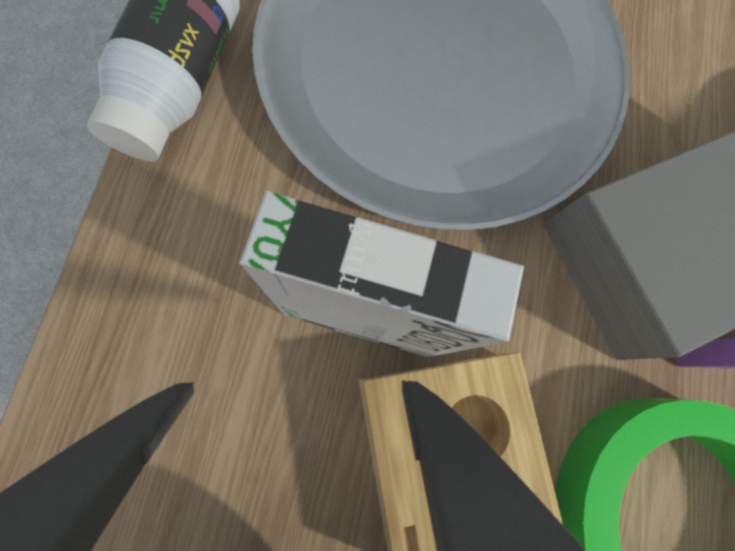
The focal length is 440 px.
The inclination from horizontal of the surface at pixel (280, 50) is 20°.
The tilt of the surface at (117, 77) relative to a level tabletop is 26°.
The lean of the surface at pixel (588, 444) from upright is 0°.
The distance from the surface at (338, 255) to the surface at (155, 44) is 0.146m.
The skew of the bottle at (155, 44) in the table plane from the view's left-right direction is 74°.
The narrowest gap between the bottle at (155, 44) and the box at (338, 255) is 0.081m.
